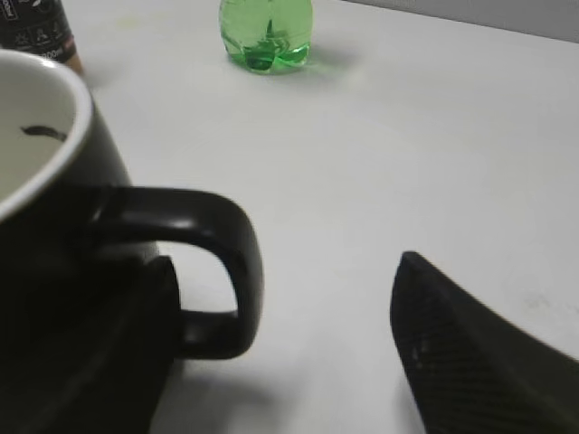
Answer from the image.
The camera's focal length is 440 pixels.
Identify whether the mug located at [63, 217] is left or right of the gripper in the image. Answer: Left.
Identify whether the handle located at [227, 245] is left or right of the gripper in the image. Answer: Left.
